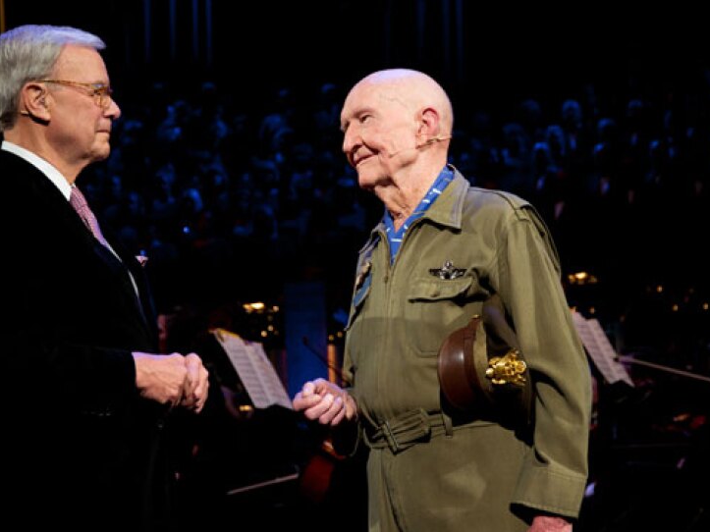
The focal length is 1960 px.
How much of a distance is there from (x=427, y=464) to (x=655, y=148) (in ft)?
42.0

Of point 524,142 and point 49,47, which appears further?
point 524,142

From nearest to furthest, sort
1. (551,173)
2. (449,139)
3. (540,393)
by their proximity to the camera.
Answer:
(540,393) → (449,139) → (551,173)

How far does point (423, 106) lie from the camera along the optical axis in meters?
5.20

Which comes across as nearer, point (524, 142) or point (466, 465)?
point (466, 465)

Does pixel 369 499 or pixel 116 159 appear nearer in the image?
pixel 369 499

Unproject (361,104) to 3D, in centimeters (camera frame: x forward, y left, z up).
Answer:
(523, -2, 43)

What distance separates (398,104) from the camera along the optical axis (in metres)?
5.18

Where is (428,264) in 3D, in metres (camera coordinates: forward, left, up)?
(4.76, -0.18, 0.00)

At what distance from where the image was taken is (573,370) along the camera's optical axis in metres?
4.27

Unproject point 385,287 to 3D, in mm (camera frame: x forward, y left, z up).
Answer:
(4923, -76, -53)

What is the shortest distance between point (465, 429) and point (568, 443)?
1.16 feet

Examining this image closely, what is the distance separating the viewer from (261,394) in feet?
33.6

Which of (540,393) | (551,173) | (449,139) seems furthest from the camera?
(551,173)

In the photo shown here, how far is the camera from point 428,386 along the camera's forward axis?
453 cm

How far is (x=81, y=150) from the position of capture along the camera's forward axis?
176 inches

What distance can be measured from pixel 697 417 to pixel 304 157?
4.44 metres

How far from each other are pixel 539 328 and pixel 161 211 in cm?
1207

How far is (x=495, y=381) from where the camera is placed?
427 centimetres

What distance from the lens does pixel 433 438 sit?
14.8 feet

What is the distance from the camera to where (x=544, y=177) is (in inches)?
662

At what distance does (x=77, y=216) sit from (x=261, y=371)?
20.6 ft

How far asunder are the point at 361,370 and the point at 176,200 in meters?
11.6
